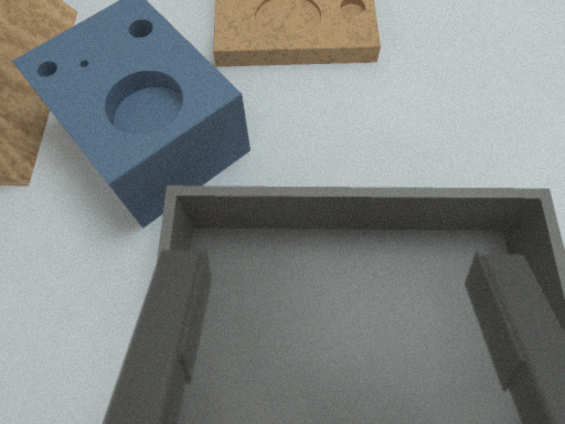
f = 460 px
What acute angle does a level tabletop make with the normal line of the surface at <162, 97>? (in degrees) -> ~90 deg
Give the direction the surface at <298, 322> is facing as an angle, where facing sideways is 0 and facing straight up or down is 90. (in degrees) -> ~90 deg
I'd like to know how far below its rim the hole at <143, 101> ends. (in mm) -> ~12 millimeters
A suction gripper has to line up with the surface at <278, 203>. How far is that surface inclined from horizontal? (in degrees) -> ~90 deg
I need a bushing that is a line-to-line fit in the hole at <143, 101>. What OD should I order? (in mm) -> ~37 millimeters
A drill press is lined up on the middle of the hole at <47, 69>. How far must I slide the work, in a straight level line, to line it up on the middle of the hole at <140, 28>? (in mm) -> ~50 millimeters
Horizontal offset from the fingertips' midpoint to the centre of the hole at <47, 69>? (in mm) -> ~179 millimeters
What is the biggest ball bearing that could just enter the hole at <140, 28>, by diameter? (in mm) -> ~13 millimeters
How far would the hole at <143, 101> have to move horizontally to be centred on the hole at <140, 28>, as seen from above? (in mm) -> ~47 millimeters
